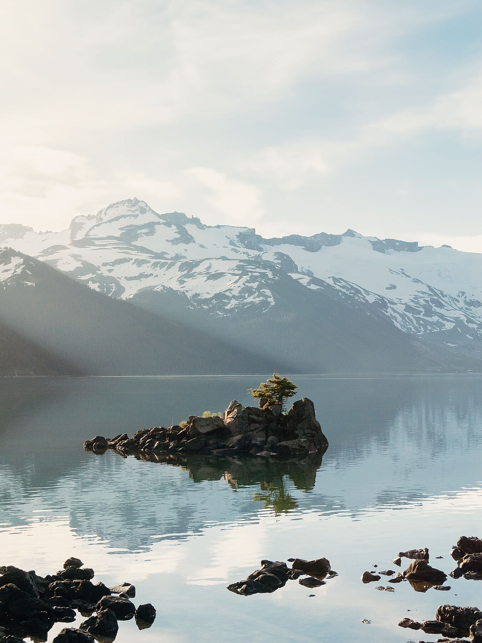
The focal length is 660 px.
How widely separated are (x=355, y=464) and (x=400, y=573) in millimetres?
42828

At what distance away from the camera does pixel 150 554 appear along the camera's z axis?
38812mm

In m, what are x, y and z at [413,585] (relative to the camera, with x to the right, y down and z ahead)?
(8.79, 13.40, 33.56)

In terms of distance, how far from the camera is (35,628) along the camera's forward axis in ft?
94.1

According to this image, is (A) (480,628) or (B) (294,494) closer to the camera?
(A) (480,628)

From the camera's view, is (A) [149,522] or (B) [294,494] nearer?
(A) [149,522]

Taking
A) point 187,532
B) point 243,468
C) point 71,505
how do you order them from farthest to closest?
point 243,468 → point 71,505 → point 187,532

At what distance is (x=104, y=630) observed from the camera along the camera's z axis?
92.3ft

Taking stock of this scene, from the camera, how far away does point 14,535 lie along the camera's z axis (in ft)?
140

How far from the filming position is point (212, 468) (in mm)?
76250

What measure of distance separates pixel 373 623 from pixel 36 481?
43.8 metres

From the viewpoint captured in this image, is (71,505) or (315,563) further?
(71,505)

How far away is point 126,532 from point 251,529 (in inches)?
330

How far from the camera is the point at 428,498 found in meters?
56.0

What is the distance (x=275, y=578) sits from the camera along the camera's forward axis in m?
33.4

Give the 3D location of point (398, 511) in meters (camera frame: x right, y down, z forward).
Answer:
(12.13, 14.57, 50.72)

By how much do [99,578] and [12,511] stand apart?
19079mm

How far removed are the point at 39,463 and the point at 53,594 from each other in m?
47.4

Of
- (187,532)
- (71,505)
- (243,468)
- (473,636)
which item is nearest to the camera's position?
(473,636)

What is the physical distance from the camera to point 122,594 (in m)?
31.5

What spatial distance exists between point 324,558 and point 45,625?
48.9 feet

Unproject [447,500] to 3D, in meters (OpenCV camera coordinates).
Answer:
(17.32, 14.98, 55.38)

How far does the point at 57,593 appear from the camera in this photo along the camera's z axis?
31.7 metres
